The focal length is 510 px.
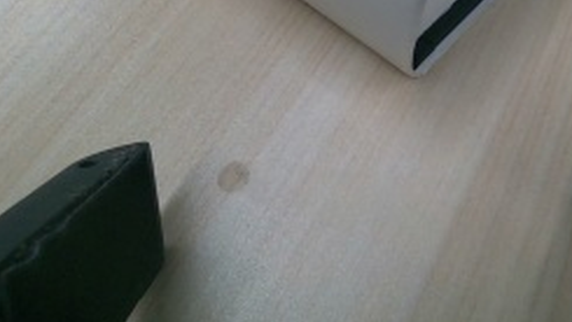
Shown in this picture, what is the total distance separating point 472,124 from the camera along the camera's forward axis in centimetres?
10.4

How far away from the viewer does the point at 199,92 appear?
0.377 feet

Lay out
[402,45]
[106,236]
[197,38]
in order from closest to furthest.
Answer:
[106,236], [402,45], [197,38]

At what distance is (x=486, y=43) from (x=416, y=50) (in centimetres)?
2.0

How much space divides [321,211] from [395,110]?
1.07 inches

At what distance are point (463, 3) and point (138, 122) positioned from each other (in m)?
0.077

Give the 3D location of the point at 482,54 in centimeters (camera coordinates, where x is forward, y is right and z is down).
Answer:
(11.0, 4.5, -2.4)

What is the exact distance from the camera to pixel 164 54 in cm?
12.0

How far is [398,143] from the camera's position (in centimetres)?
10.4

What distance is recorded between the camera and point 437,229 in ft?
0.315

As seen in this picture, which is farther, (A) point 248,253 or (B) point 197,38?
(B) point 197,38

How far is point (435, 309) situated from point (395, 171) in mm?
28

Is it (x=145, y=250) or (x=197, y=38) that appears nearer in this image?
(x=145, y=250)

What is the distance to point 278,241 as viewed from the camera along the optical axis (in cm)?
10.0

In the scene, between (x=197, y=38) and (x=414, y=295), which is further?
(x=197, y=38)

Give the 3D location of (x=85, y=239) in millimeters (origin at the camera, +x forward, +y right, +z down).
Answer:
(70, -26, 10)

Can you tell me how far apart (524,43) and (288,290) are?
7.6 centimetres

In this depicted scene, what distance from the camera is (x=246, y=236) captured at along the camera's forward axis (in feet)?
0.331

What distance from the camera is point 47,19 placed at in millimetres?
128

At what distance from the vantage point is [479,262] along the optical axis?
9.3 centimetres

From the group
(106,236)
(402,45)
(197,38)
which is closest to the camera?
(106,236)

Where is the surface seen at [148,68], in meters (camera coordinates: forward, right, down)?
(0.119, -0.031, -0.021)

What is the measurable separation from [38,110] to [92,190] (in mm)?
55
